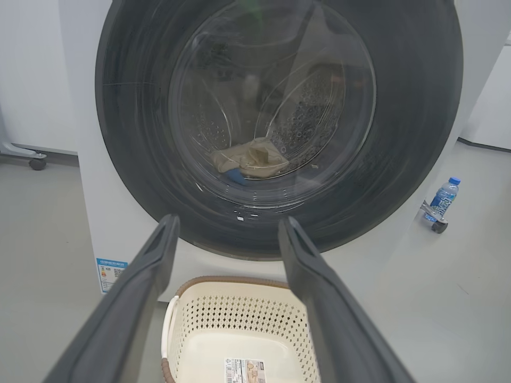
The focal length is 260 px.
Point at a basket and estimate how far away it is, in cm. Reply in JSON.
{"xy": [232, 314], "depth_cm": 54.0}
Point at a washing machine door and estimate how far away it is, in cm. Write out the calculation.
Pixel: (131, 107)
Edge pixels: (100, 130), (451, 130)
Apparent span = 451 − 100 = 351 px
Real span ≈ 46.5 cm
Distance from the camera = focal length × real span / apparent span = 260 × 46.5 / 351 = 34.4 cm
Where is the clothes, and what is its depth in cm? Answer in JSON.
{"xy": [254, 159], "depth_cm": 49.8}
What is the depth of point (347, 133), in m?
0.391
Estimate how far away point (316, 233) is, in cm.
41.0
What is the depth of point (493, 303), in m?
0.707
